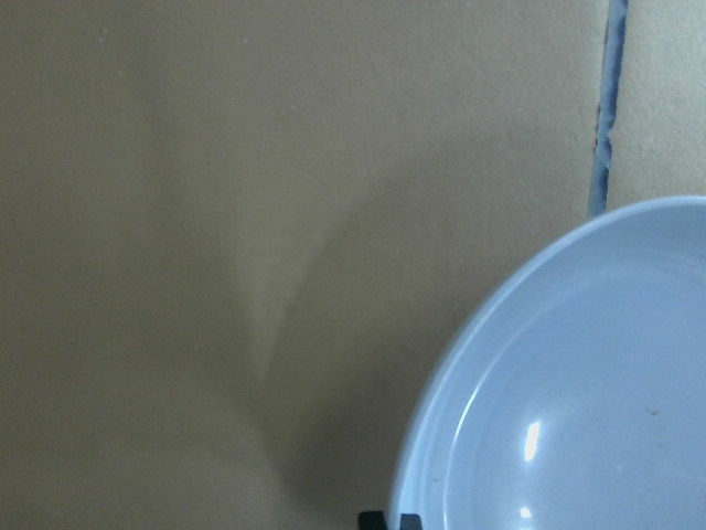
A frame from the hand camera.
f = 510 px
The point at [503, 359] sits 0.17 metres from the camera.
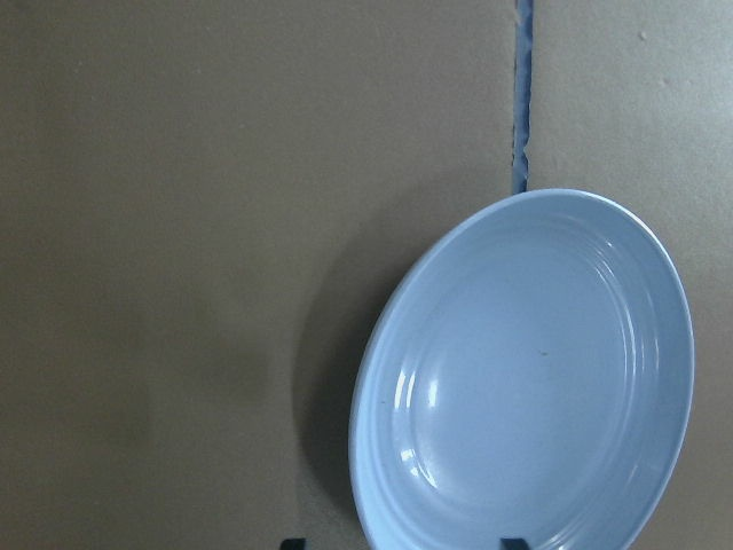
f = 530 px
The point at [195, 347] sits 0.20 metres from the camera.
